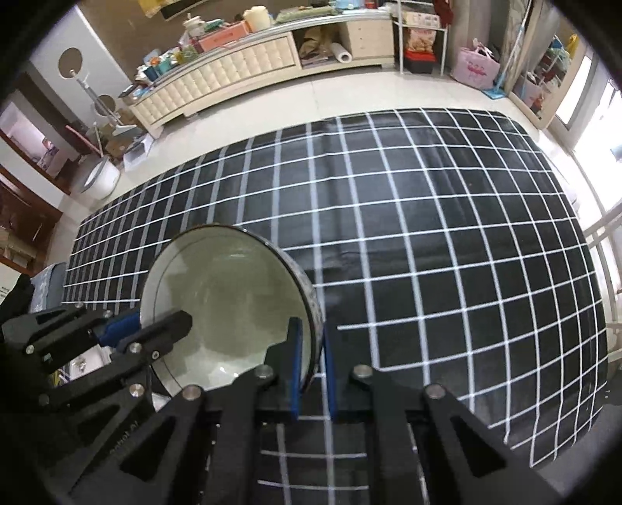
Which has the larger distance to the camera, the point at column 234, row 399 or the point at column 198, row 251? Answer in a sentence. Seen from the camera, of the point at column 234, row 399 and the point at column 198, row 251 the further one is the point at column 198, row 251.
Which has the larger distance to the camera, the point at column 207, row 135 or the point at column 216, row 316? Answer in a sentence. Seen from the camera, of the point at column 207, row 135 and the point at column 216, row 316 the further one is the point at column 207, row 135.
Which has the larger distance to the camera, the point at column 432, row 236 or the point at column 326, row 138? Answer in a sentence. Seen from the camera, of the point at column 432, row 236 and the point at column 326, row 138 the further one is the point at column 326, row 138.
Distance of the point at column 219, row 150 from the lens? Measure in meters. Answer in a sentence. The estimated depth of the point at column 219, row 150 from the camera is 0.383 m.
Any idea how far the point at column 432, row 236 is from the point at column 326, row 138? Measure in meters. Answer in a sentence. Measured in 3D, the distance from the point at column 432, row 236 to the point at column 326, row 138 is 0.219 m.
